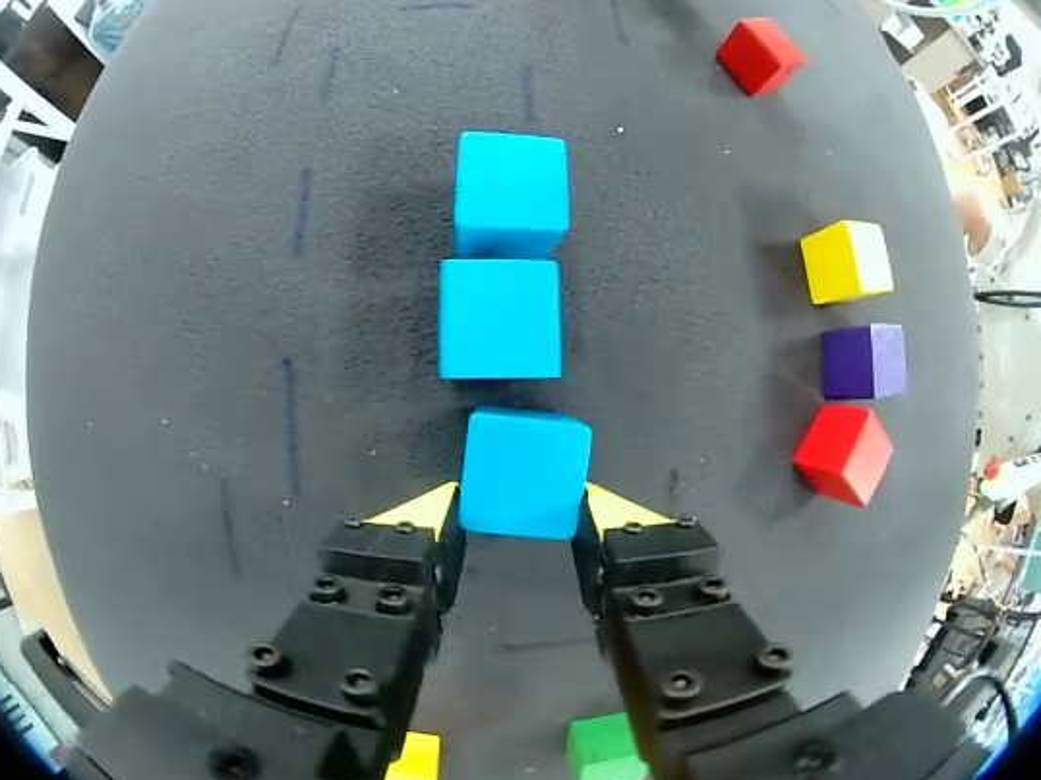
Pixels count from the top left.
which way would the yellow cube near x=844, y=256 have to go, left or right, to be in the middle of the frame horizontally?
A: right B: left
B: left
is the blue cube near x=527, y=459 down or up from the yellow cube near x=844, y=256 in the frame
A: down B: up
A: down
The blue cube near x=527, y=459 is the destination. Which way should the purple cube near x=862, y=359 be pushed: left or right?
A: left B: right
A: left
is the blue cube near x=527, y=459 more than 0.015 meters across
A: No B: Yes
B: Yes
